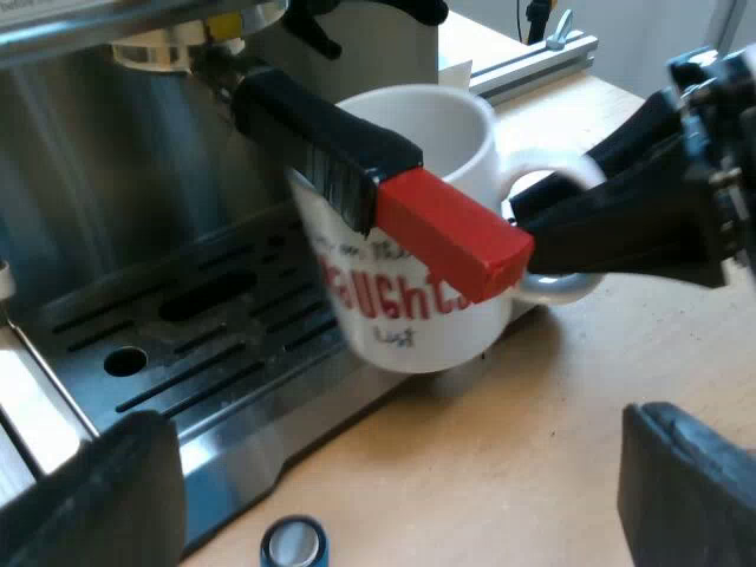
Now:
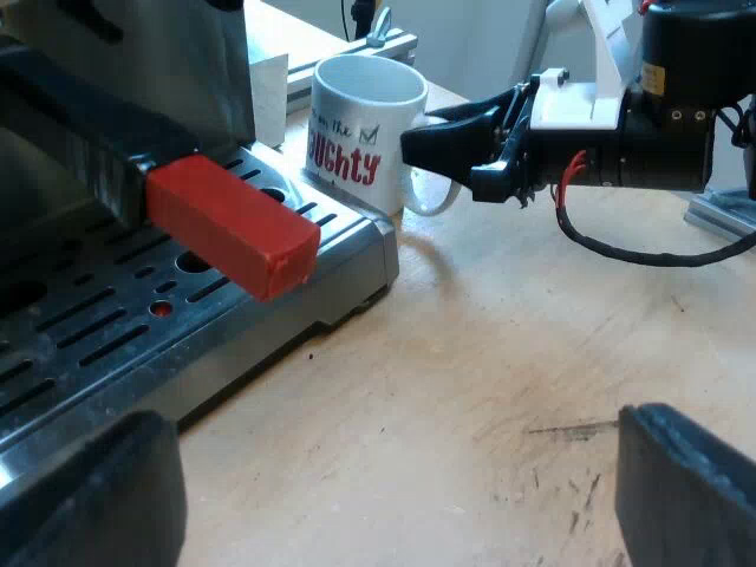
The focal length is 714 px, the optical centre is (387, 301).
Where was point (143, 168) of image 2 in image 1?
[376, 180]
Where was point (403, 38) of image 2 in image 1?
[583, 40]
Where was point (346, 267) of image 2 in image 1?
hidden
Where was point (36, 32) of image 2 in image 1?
[262, 48]
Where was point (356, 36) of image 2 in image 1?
[530, 36]
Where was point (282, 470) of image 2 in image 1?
[455, 463]
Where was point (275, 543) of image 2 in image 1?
[448, 531]
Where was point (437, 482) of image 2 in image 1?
[608, 492]
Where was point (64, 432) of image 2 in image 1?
[272, 408]
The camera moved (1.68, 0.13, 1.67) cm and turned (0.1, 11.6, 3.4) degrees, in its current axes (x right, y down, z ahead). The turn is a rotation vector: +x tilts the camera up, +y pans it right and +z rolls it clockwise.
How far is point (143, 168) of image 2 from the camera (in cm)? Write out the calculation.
Same point in image 1: (376, 180)
Lens distortion: small
Corrected for the turn = (376, 180) rotated by (-0.1, -11.6, -3.4) degrees = (222, 184)
Parallax in x = 222 - 143 = 79 px
Pixels from centre = 222 - 387 = -165 px
Depth = (focal length * move right - pixels from centre * move ahead) / parallax = (714 * 1.68 - (-165) * 1.67) / 79 = (1199.52 - (-275.55)) / 79 = 1475.07 / 79 = 18.7 cm
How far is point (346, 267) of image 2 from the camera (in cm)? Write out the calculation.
Same point in image 1: hidden, so can't triangulate
Depth ≈ 41.3 cm
